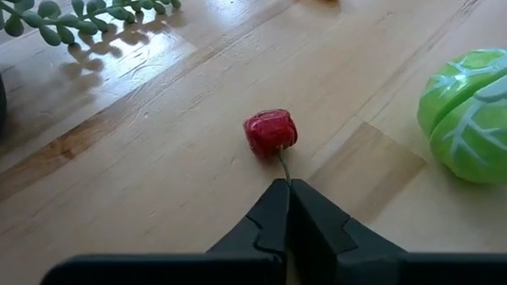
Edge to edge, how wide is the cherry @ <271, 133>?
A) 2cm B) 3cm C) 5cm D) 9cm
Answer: A) 2cm
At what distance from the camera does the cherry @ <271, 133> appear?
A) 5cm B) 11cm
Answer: B) 11cm
